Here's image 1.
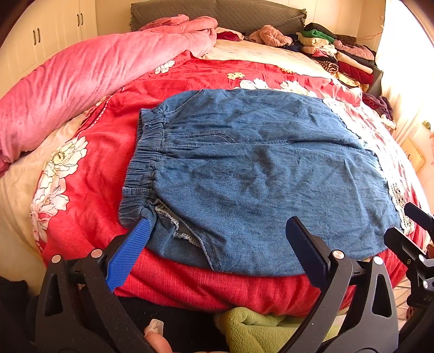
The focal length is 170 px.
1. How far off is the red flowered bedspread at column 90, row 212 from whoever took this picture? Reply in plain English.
From the viewpoint of this photo, the red flowered bedspread at column 90, row 212 is 0.156 meters away.
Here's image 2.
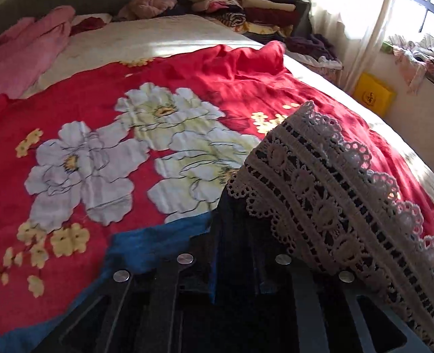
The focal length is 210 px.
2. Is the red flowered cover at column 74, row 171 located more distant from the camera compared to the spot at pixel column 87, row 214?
yes
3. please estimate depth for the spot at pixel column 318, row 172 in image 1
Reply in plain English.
Relative to the camera, the spot at pixel column 318, row 172 in image 1 sits at a depth of 0.206 meters.
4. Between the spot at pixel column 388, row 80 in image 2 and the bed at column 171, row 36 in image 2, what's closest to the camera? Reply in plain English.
From the camera's viewpoint, the closer of the spot at pixel column 388, row 80 in image 2 and the bed at column 171, row 36 in image 2 is the bed at column 171, row 36 in image 2.
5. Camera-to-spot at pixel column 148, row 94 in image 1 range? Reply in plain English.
The spot at pixel column 148, row 94 in image 1 lies at roughly 0.324 meters from the camera.
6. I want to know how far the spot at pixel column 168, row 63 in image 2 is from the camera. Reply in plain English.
The distance from the camera to the spot at pixel column 168, row 63 in image 2 is 0.326 meters.
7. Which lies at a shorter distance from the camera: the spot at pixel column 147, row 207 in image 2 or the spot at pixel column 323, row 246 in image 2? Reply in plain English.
Between the spot at pixel column 147, row 207 in image 2 and the spot at pixel column 323, row 246 in image 2, the one that comes first in depth is the spot at pixel column 323, row 246 in image 2.
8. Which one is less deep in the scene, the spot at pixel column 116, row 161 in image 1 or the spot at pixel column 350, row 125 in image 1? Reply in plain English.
Between the spot at pixel column 116, row 161 in image 1 and the spot at pixel column 350, row 125 in image 1, the lens is nearest to the spot at pixel column 116, row 161 in image 1.
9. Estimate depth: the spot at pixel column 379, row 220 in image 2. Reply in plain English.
Looking through the camera, the spot at pixel column 379, row 220 in image 2 is about 0.062 meters away.
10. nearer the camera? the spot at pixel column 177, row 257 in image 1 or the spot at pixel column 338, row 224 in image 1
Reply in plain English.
Comparing how far the spot at pixel column 177, row 257 in image 1 and the spot at pixel column 338, row 224 in image 1 are from the camera, the nearer is the spot at pixel column 177, row 257 in image 1.
